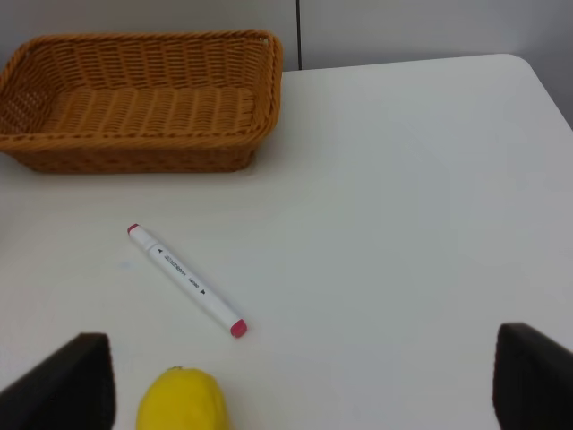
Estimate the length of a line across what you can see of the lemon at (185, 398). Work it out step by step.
Physical size ≈ 5.0 cm
Edge pixels: (143, 398), (223, 398)
Apparent size = 223 - 143 = 80 px
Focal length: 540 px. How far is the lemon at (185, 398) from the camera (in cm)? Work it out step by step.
Distance from the camera = focal length × physical size / apparent size = 540 × 5.0 / 80 = 33.8 cm
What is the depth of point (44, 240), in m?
0.494
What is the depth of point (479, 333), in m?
0.411
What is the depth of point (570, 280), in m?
0.437
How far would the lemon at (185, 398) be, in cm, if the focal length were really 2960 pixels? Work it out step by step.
Distance from the camera = focal length × physical size / apparent size = 2960 × 5.0 / 80 = 185.0 cm
